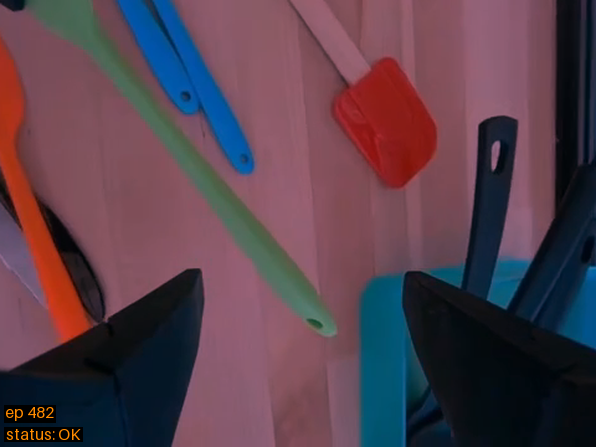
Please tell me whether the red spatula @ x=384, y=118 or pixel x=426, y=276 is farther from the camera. the red spatula @ x=384, y=118
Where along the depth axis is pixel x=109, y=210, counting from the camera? 25 cm
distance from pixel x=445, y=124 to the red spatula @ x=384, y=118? 6 cm
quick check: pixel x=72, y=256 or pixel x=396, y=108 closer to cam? pixel x=72, y=256
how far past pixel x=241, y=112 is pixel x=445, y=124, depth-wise 6 cm
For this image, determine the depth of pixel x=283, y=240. 30 cm
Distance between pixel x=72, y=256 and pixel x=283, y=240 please 14 cm
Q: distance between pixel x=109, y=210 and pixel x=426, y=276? 21 cm
